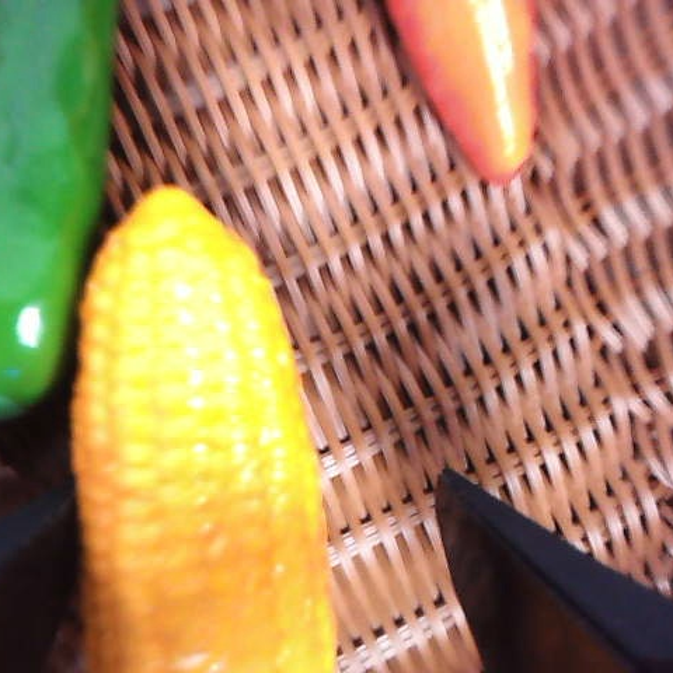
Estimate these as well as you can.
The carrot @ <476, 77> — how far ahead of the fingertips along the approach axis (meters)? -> 0.045 m from the fingertips.
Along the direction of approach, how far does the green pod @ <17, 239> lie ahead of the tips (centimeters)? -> 1.2 cm forward.
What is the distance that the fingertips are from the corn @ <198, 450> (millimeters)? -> About 25 mm straight-line.
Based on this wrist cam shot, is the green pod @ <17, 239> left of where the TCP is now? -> yes
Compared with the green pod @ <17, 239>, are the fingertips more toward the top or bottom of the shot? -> The fingertips are closer to the bottom edge than the green pod @ <17, 239>.
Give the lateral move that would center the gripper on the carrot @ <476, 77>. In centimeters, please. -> Just about 4.5 cm right.
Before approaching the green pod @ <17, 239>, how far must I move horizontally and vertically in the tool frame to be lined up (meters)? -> It's 0.047 m left and 0.047 m up in the gripper's frame.
